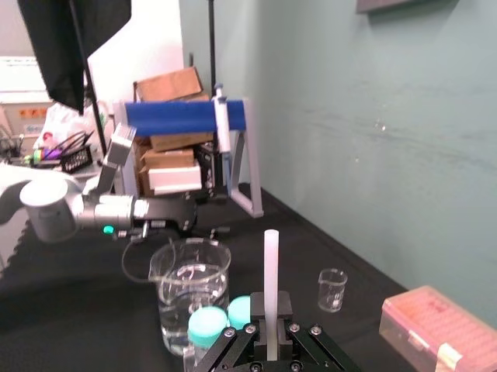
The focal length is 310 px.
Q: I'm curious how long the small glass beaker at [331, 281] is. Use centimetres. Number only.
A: 6.4
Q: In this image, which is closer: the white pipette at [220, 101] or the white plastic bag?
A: white pipette
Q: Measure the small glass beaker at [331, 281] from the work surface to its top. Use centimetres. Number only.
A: 5.0
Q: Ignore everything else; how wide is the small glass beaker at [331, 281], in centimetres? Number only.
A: 3.5
